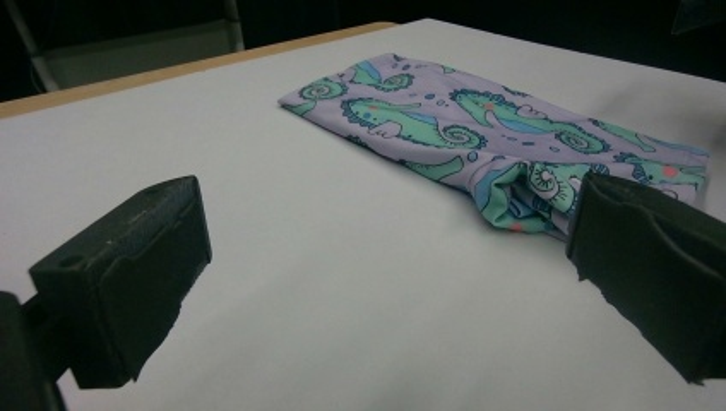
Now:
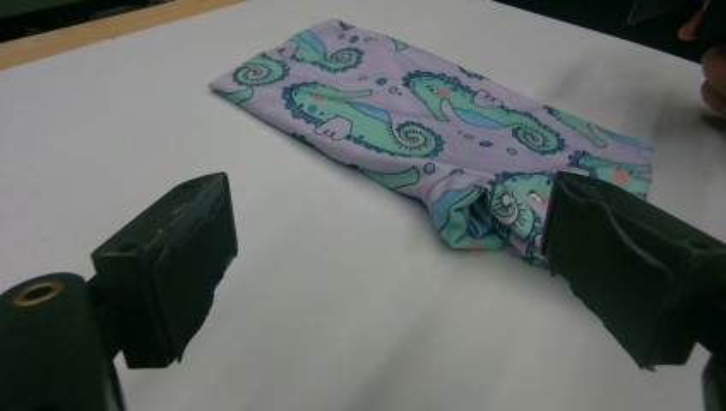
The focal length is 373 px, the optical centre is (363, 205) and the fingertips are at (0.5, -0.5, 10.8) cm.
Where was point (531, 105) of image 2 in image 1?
[575, 117]
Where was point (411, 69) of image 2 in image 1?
[458, 87]
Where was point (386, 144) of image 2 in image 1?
[432, 140]
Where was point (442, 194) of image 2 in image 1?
[484, 175]
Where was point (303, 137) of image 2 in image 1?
[357, 138]
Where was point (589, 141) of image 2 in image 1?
[637, 146]
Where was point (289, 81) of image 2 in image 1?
[347, 97]
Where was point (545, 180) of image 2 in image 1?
[587, 168]
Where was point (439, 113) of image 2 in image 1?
[483, 121]
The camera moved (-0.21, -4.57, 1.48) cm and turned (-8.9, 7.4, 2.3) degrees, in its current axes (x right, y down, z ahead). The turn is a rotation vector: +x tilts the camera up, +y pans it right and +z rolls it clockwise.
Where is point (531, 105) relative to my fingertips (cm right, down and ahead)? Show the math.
In image 1: (575, 117)
Lens distortion: small
With the camera's turn undone = (575, 117) rotated by (8.9, -7.4, -2.3) degrees = (519, 53)
Parallax in y = 53 - 105 = -52 px
Pixels from centre = 53 - 205 = -152 px
Depth = (focal length * move down - pixels from centre * move ahead) / parallax = (373 * (-4.57) - (-152) * 1.48) / (-52) = (-1704.61 - (-224.96)) / (-52) = -1479.65 / (-52) = 28.5 cm
Right of the camera ≈ 13.0 cm
Down from the camera ≈ -7.7 cm
Offset = (right, down, depth) - fingertips = (13.0, -7.7, 28.5) - (0.5, -0.5, 10.8) = (12.5, -7.2, 17.7) cm
Between the fingers? no
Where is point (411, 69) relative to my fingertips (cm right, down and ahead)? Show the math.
In image 1: (458, 87)
Lens distortion: small
With the camera's turn undone = (458, 87) rotated by (8.9, -7.4, -2.3) degrees = (406, 20)
Parallax in y = 20 - 69 = -49 px
Pixels from centre = 20 - 205 = -185 px
Depth = (focal length * move down - pixels from centre * move ahead) / parallax = (373 * (-4.57) - (-185) * 1.48) / (-49) = (-1704.61 - (-273.8)) / (-49) = -1430.81 / (-49) = 29.2 cm
Right of the camera = (x - centre x) * depth / focal length = (411 - 363) * 29.2 / 373 = 3.8 cm
Down from the camera = (y - centre y) * depth / focal length = (69 - 205) * 29.2 / 373 = -10.6 cm
Offset = (right, down, depth) - fingertips = (3.8, -10.6, 29.2) - (0.5, -0.5, 10.8) = (3.3, -10.1, 18.4) cm
Between the fingers? no
